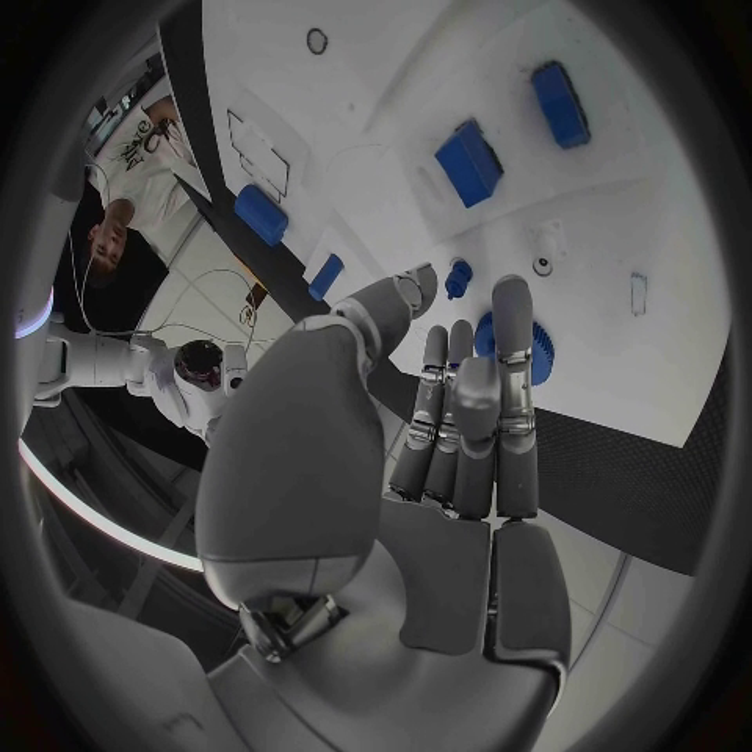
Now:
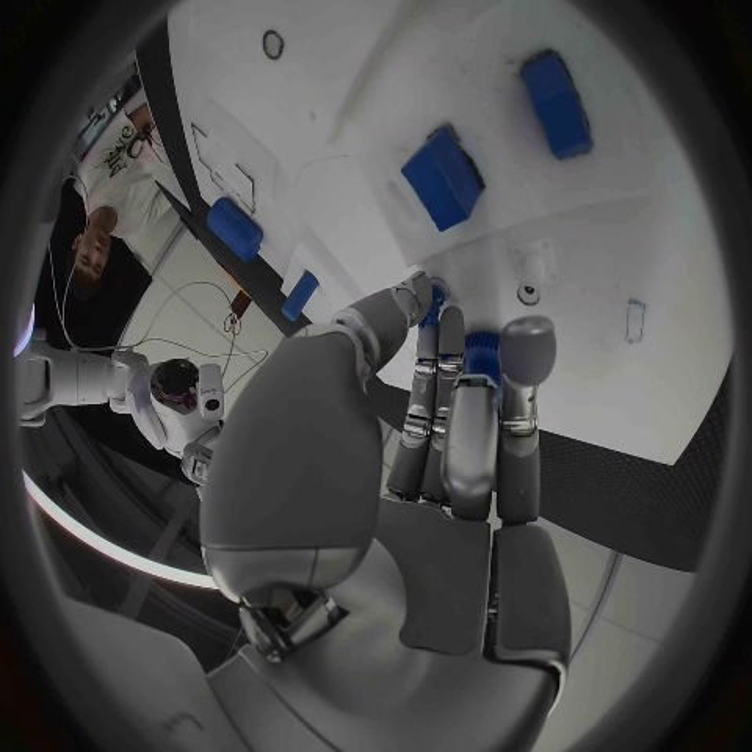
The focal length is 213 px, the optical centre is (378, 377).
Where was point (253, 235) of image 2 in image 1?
[279, 221]
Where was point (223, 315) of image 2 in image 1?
[239, 307]
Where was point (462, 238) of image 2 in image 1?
[484, 218]
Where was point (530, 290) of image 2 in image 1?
[544, 262]
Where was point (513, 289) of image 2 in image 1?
[528, 262]
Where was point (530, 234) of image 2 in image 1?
[542, 214]
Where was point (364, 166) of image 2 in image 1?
[396, 154]
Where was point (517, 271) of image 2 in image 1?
[532, 247]
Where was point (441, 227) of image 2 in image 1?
[467, 204]
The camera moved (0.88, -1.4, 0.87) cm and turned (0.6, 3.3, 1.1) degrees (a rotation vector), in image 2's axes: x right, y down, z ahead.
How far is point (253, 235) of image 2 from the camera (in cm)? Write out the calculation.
Same point in image 1: (279, 221)
Lens distortion: too large to triangulate
Estimated depth: about 18.0 cm
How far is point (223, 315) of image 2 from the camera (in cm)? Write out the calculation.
Same point in image 1: (239, 307)
Lens distortion: too large to triangulate
Estimated depth: about 114.6 cm
